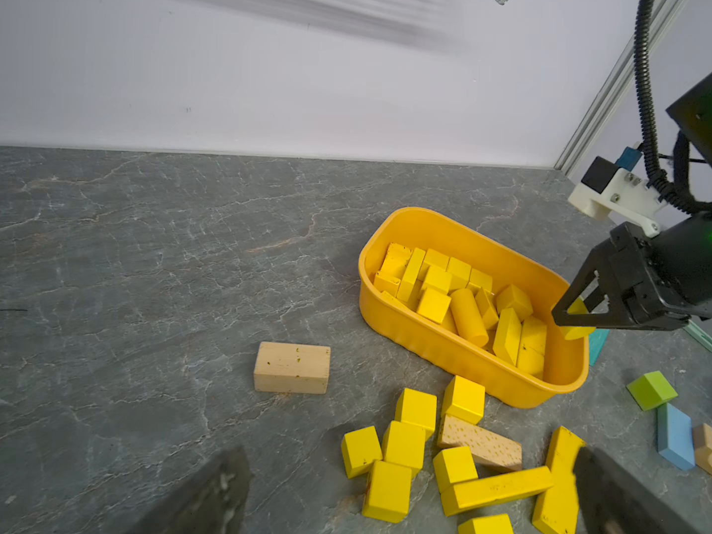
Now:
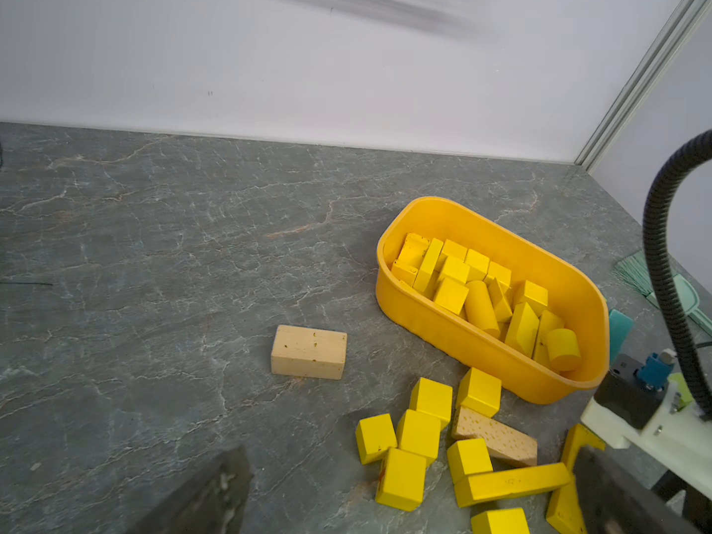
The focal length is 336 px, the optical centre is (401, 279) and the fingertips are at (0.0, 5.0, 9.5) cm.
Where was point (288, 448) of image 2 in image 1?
[273, 465]
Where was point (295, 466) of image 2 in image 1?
[280, 484]
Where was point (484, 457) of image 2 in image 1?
[469, 465]
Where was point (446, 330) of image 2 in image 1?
[429, 339]
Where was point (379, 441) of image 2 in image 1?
[364, 454]
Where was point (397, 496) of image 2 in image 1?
[383, 508]
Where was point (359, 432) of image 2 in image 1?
[344, 446]
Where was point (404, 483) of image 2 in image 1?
[390, 495]
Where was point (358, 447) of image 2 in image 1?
[343, 461]
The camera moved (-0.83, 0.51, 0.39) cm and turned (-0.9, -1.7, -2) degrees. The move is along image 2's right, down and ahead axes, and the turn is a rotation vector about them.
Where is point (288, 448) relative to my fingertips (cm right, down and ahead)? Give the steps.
Same point in image 1: (273, 465)
Lens distortion: small
With the camera's turn undone = (273, 465) rotated by (0.9, 1.7, 2) degrees = (279, 452)
Shift in x = 279 - 288 = -9 px, too small to triangulate
Estimated depth ≈ 25.8 cm
Right of the camera ≈ -8.7 cm
Down from the camera ≈ 12.1 cm
Offset = (right, down, depth) - fingertips = (-8.7, 12.1, 25.8) - (0.0, 5.0, 9.5) = (-8.7, 7.1, 16.3) cm
Would the fingertips close on that exact spot? no
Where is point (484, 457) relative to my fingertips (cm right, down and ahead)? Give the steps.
Same point in image 1: (469, 465)
Lens distortion: small, but non-square pixels can throw off triangulation
Estimated depth ≈ 26.6 cm
Right of the camera ≈ 6.5 cm
Down from the camera ≈ 13.2 cm
Offset = (right, down, depth) - fingertips = (6.5, 13.2, 26.6) - (0.0, 5.0, 9.5) = (6.5, 8.2, 17.1) cm
Would the fingertips close on that exact spot? no
